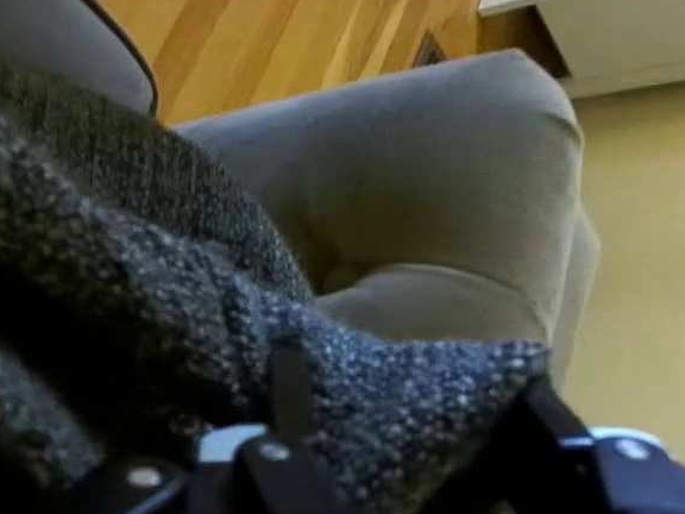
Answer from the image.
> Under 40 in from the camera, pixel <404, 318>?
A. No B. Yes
B. Yes
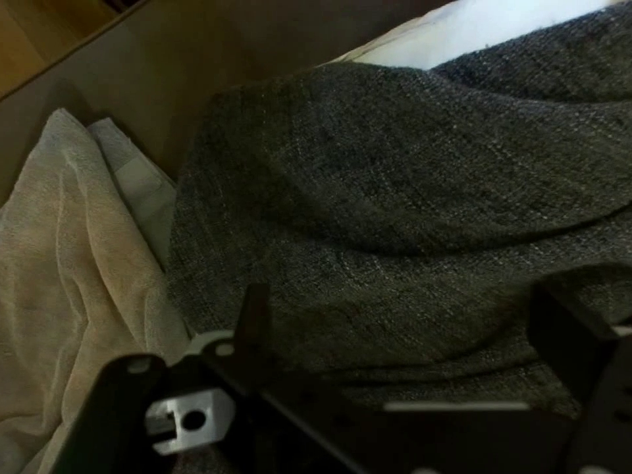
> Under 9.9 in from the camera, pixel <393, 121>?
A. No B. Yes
A. No
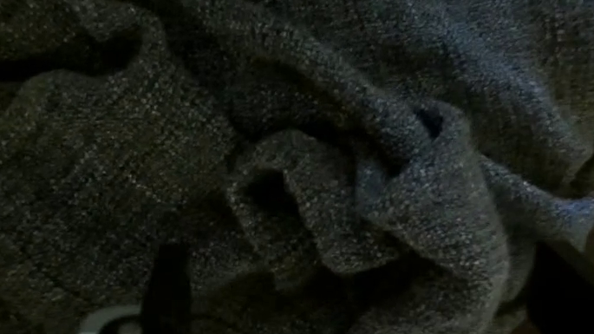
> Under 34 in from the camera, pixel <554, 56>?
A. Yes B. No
A. Yes
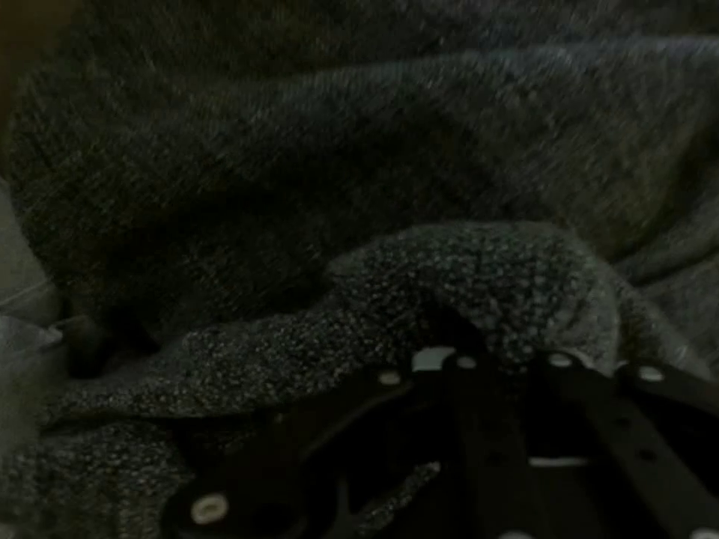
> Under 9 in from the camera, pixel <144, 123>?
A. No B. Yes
A. No
